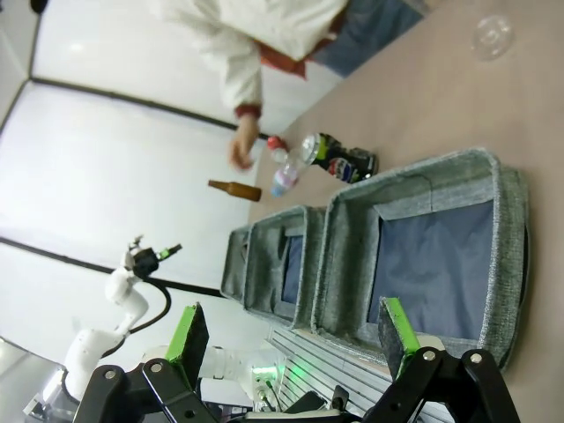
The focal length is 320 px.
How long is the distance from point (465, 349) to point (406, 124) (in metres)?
0.357

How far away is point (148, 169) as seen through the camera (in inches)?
62.09

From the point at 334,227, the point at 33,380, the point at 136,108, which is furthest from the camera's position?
the point at 33,380

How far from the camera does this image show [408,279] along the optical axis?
402 mm

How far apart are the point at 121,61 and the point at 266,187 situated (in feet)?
3.571

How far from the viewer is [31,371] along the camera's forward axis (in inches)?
85.29

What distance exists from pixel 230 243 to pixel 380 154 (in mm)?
690

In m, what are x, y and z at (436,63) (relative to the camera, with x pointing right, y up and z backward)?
(0.242, 0.249, -0.433)

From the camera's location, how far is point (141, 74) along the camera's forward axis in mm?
1492

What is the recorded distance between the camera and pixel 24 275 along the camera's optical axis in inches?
48.11

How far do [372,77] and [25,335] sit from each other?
6.558 ft

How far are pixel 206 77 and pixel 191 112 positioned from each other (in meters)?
0.331

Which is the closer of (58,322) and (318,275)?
(318,275)

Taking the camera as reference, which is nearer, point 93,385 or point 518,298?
point 93,385

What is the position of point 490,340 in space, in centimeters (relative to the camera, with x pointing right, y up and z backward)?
(16.8, -10.0, -21.2)

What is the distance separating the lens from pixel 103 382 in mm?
79

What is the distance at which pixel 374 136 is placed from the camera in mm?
573

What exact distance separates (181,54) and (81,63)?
1.884 feet

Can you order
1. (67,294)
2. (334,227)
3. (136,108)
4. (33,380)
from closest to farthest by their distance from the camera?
1. (334,227)
2. (67,294)
3. (136,108)
4. (33,380)

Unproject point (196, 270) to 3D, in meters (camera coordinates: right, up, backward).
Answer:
(-0.444, -0.260, -1.522)

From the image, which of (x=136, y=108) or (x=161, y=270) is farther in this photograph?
(x=136, y=108)

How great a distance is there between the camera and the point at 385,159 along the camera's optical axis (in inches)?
20.62

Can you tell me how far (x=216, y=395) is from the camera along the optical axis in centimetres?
140.2
